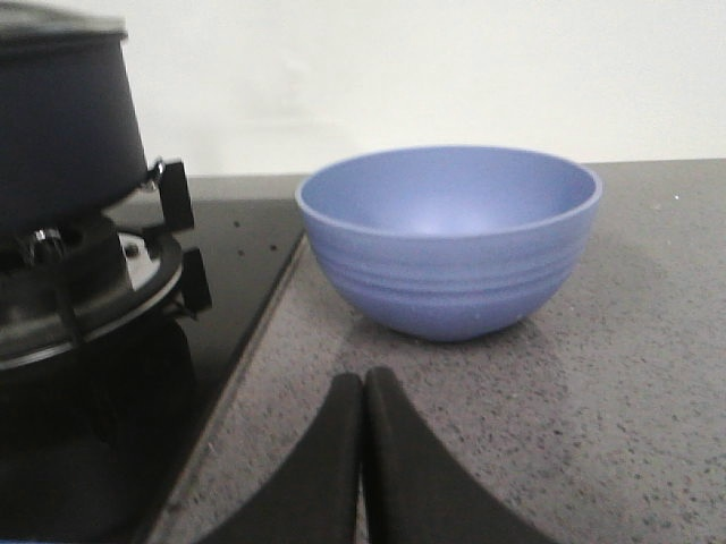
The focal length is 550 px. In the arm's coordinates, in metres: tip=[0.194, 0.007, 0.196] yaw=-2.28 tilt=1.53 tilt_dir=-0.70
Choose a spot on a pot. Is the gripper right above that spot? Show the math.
Pot: at (61, 125)
Where the gripper would land: below the image
Error right in the image ≈ -0.142 m
Error up in the image ≈ 0.177 m
Image right, in the arm's axes = (cos(yaw), sin(yaw)) = (cos(-2.28), sin(-2.28)) = (-0.651, -0.759)
Image up, in the arm's axes = (-sin(yaw), cos(yaw)) = (0.759, -0.651)
Move = error right * image right + error up * image up = -0.142 * (-0.651, -0.759) + 0.177 * (0.759, -0.651) = (0.227, -0.007) m
Target = tip + move = (0.194, 0.007) + (0.227, -0.007) = (0.421, 0.000) m
Length of the move = sqrt(0.227^2 + (-0.007)^2) = 0.227 m
Lined up (within 0.02 m)? 0.227 >= 0.02, so no
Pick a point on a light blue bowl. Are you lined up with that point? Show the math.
Light blue bowl: at (448, 238)
Where the gripper would land: below the image
Error right in the image ≈ 0.032 m
Error up in the image ≈ 0.105 m
Image right, in the arm's axes = (cos(yaw), sin(yaw)) = (cos(-2.28), sin(-2.28)) = (-0.651, -0.759)
Image up, in the arm's axes = (-sin(yaw), cos(yaw)) = (0.759, -0.651)
Move = error right * image right + error up * image up = 0.032 * (-0.651, -0.759) + 0.105 * (0.759, -0.651) = (0.059, -0.093) m
Target = tip + move = (0.194, 0.007) + (0.059, -0.093) = (0.253, -0.086) m
Length of the move = sqrt(0.059^2 + (-0.093)^2) = 0.110 m
Lined up (within 0.02 m)? 0.110 >= 0.02, so no
